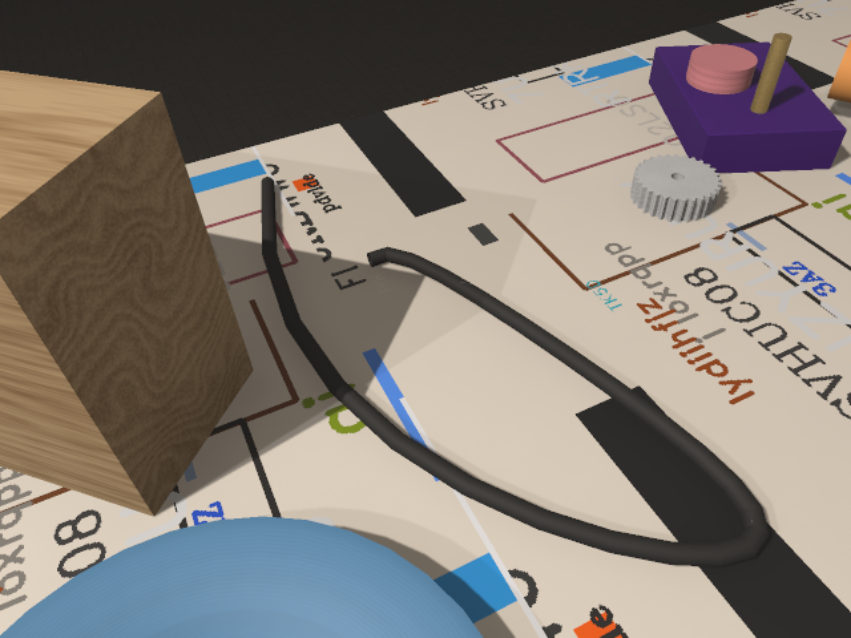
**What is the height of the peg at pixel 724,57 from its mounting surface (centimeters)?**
~1.2 centimetres

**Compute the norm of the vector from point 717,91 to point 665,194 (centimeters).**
~8.1 centimetres

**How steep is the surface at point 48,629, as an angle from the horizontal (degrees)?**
~15°

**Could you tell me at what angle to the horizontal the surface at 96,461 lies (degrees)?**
~90°

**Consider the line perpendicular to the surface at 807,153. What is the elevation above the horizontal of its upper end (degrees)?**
~0°

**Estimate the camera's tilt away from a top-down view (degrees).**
~45°

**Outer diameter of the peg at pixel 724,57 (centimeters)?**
~3.1 centimetres

